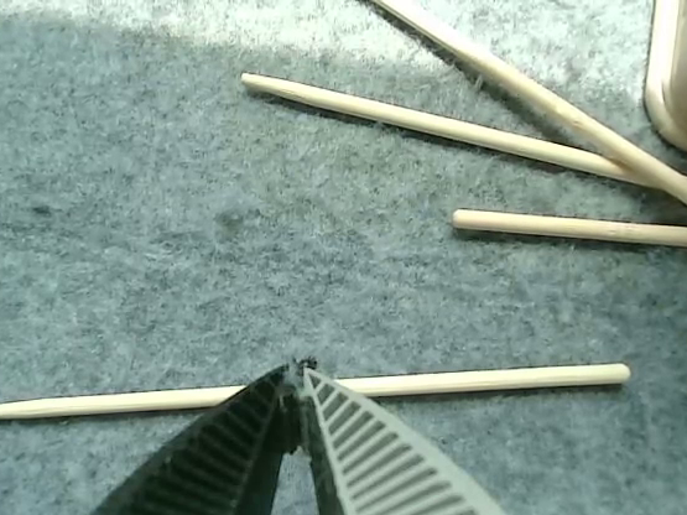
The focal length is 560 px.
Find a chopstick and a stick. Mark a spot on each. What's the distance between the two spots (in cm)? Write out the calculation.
Chopstick: pixel (337, 102), depth ≈ 17.7 cm
Stick: pixel (524, 378), depth ≈ 16.0 cm
Difference in the image plane ≈ 10.0 cm
Depth difference = 17.7 - 16.0 = 1.7 cm
Distance = sqrt(difference in the image plane^2 + depth difference^2) = sqrt(10.0^2 + 1.7^2) = 10.1 cm
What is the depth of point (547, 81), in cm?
17.7
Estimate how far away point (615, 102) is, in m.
0.174
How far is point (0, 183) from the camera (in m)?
0.185
